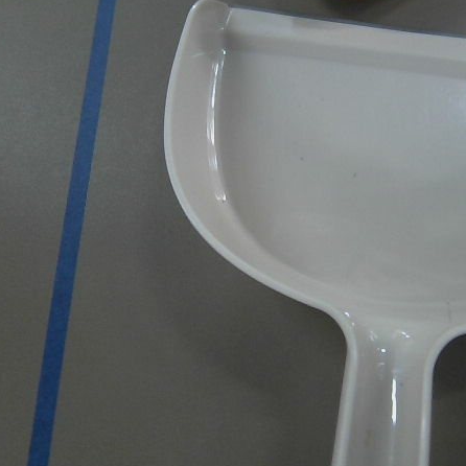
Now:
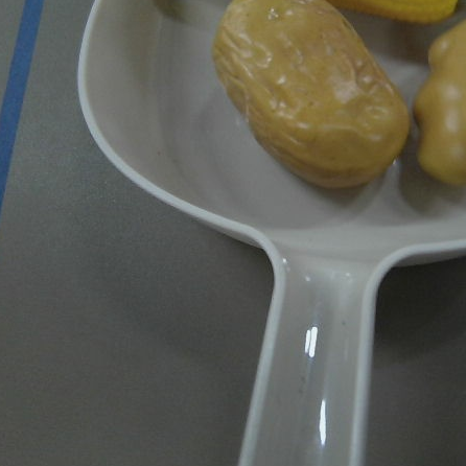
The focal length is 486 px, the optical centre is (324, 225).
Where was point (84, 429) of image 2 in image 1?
[162, 450]
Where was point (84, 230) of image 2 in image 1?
[156, 270]
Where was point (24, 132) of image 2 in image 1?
[98, 175]
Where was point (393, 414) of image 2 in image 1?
[430, 444]
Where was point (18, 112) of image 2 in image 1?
[91, 156]
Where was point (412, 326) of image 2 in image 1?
[448, 368]
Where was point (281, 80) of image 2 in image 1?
moved
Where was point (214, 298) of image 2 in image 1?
[274, 337]
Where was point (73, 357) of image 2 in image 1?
[150, 386]
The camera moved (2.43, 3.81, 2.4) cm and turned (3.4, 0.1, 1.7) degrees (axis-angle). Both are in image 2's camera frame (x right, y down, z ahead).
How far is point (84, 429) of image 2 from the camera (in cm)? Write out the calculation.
Same point in image 1: (162, 450)
Lens distortion: small
Without the rotation = (162, 450) rotated by (-3.4, -0.1, -1.7) degrees = (164, 491)
Shift in x = 164 − 84 = 80 px
Pixels from centre = 164 − 324 = -160 px
Depth = (focal length × move right − pixels from centre × move ahead) / shift = (486 × 2.43 − (-160) × 2.4) / 80 = (1180.98 − (-384)) / 80 = 1564.98 / 80 = 19.6 cm
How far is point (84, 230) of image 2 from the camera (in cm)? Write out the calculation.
Same point in image 1: (156, 270)
Lens distortion: small
Without the rotation = (156, 270) rotated by (-3.4, -0.1, -1.7) degrees = (156, 304)
Shift in y = 304 − 230 = 74 px
Pixels from centre = 304 − 225 = 79 px
Depth = (focal length × move down − pixels from centre × move ahead) / shift = (486 × 3.81 − 79 × 2.4) / 74 = (1851.66 − 189.6) / 74 = 1662.06 / 74 = 22.5 cm
